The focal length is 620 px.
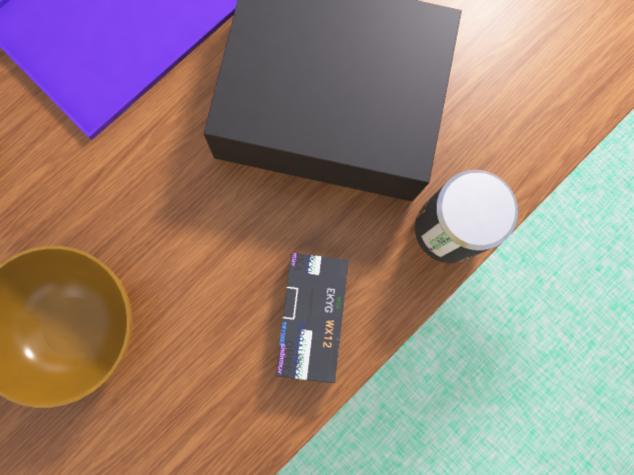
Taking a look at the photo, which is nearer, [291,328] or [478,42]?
[291,328]

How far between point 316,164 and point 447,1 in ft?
0.874

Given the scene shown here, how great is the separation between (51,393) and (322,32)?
43.3 centimetres

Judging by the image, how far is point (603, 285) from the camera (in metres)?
1.550

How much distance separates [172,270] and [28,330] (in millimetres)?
153

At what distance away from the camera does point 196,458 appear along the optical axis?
0.618 m

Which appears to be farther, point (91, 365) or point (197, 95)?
point (197, 95)

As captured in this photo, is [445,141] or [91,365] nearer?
[91,365]

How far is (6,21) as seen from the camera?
0.679m

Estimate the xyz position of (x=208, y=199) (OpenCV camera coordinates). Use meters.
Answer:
(-0.115, -0.040, 0.660)

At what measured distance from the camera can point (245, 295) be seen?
0.645 metres

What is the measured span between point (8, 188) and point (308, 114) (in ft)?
1.078

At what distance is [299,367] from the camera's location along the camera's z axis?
1.972 feet

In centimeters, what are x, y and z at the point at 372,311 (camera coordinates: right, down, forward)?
(5.8, 7.7, 64.8)

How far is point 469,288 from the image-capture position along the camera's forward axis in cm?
153.5

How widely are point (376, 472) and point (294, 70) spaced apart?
112.9cm

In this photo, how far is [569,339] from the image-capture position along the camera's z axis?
1.525 m

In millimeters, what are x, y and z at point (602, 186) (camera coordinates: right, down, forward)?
(731, -130, 1590)

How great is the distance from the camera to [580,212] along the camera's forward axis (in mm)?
1577

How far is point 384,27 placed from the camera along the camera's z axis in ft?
1.996

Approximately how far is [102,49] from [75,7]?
5.9cm
